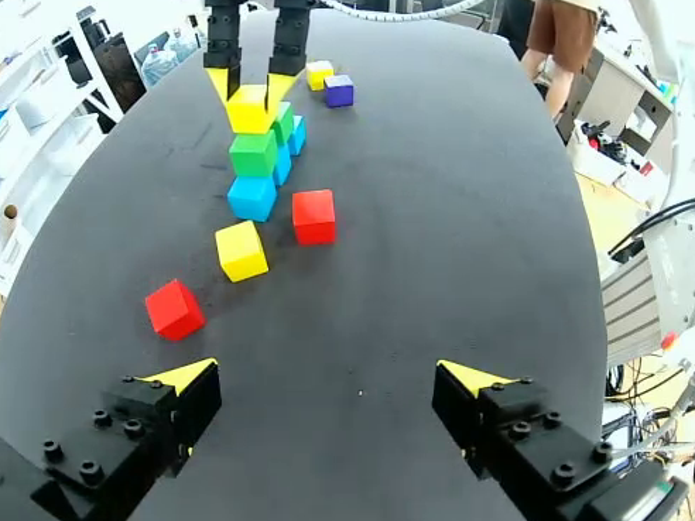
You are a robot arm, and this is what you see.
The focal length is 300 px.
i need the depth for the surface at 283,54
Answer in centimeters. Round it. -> It's about 17 cm away.
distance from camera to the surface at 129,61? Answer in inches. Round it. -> Approximately 49 in.
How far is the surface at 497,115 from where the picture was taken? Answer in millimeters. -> Roughly 336 mm.
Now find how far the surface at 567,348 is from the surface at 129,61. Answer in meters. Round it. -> roughly 2.42 m
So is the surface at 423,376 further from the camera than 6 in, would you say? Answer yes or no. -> Yes.
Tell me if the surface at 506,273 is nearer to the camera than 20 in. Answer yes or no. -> Yes.
